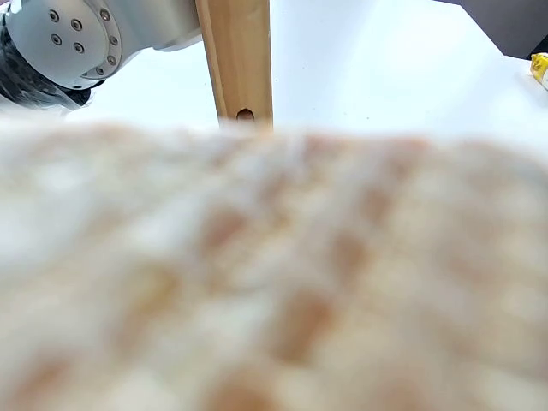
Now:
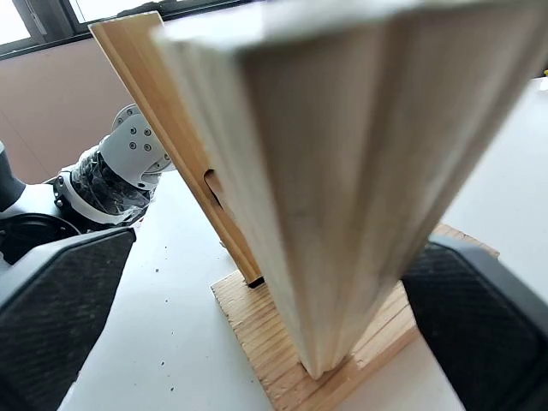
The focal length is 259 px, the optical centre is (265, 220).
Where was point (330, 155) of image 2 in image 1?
moved
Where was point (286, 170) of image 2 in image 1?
moved
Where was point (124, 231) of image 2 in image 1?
moved
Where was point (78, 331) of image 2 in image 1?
out of view
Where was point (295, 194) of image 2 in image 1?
moved
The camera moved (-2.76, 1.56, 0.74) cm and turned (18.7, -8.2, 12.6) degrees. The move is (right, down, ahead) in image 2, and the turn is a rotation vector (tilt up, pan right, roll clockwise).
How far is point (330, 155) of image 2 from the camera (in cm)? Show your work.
Match in image 1: it moved, so can't triangulate
Estimated depth ≈ 4.5 cm
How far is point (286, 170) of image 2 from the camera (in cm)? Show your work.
Match in image 1: it moved, so can't triangulate
Estimated depth ≈ 4.7 cm
